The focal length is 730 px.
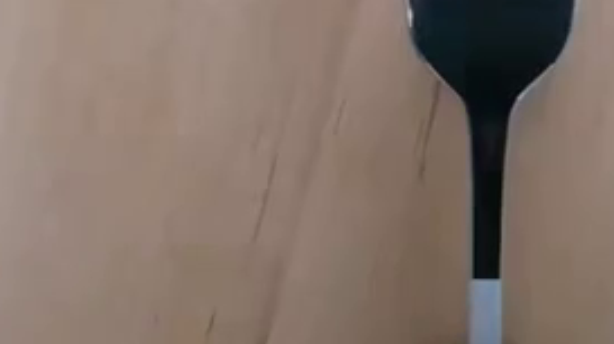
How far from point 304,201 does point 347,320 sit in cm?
1.7

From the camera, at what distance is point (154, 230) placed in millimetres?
103

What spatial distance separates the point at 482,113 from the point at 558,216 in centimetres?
1.8

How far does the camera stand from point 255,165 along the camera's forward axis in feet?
0.33

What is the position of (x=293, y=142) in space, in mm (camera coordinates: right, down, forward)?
(-1, -4, 99)

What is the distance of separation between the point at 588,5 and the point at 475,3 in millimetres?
15

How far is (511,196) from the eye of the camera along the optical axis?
9.5cm

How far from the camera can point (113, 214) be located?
0.10 meters

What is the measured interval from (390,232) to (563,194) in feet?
0.08

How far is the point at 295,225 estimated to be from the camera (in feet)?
0.33

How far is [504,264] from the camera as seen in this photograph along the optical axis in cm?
9.5

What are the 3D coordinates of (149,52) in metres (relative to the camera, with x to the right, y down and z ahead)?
(-0.020, -0.015, 0.102)

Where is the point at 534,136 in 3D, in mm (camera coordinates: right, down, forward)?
(30, -5, 94)

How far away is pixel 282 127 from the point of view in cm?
9.9

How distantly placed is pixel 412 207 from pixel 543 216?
1.7 centimetres

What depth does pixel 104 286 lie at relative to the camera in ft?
0.34

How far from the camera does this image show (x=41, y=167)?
0.10m

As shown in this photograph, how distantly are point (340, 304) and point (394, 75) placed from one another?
0.103ft
